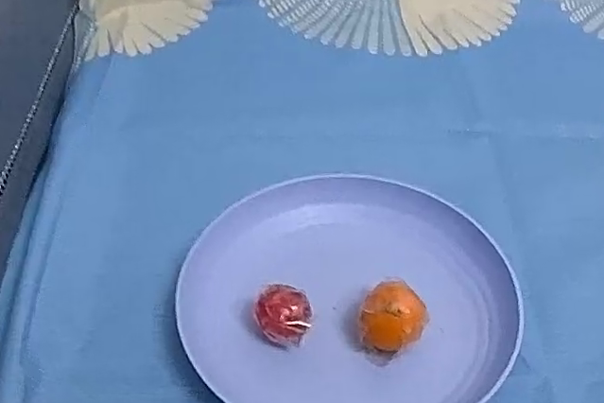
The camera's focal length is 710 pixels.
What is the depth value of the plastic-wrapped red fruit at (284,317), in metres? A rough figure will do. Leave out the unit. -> 0.39
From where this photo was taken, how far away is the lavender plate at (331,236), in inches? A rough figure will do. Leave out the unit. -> 18
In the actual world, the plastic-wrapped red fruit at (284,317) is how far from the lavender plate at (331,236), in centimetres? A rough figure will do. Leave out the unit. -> 8
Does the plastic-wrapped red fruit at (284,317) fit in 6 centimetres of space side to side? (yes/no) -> Yes.
